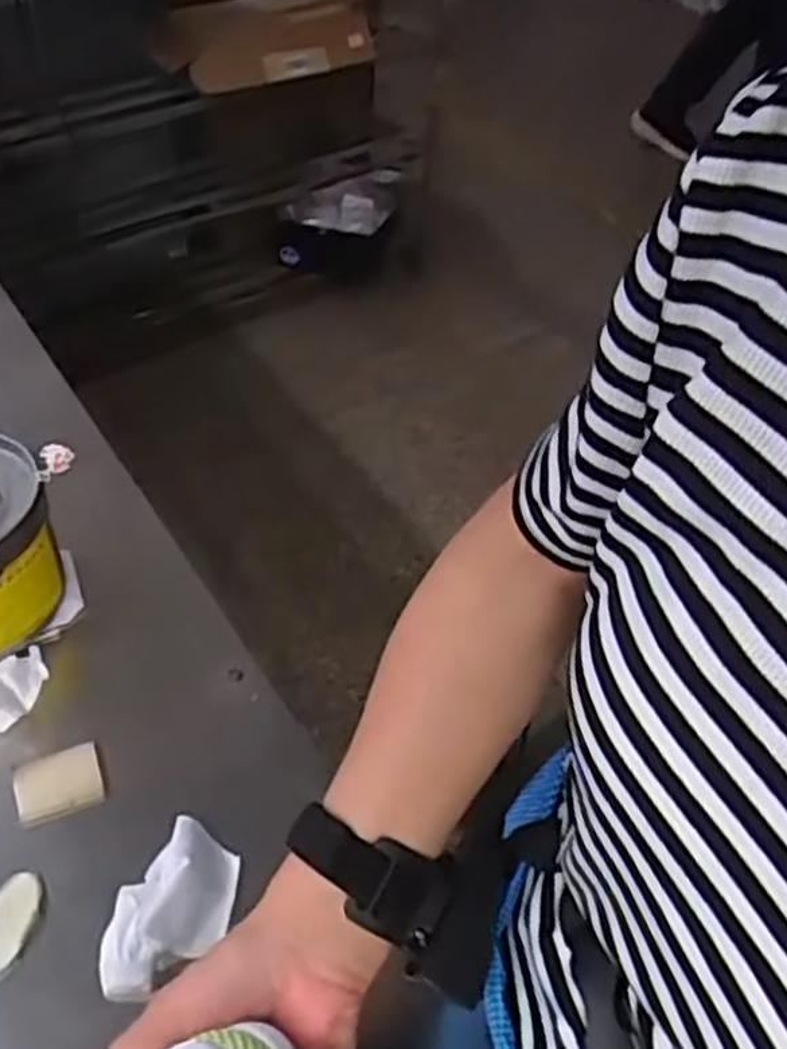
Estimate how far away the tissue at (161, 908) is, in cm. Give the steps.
Opposite edges: (224, 846), (105, 997)
Physical span ≈ 11.2 cm
Apparent span = √((224 - 105)² + (997 - 846)²) = 192 px
Focal length ≈ 910 px
Distance = focal length · physical span / apparent span = 910 · 11.2 / 192 = 53.1 cm
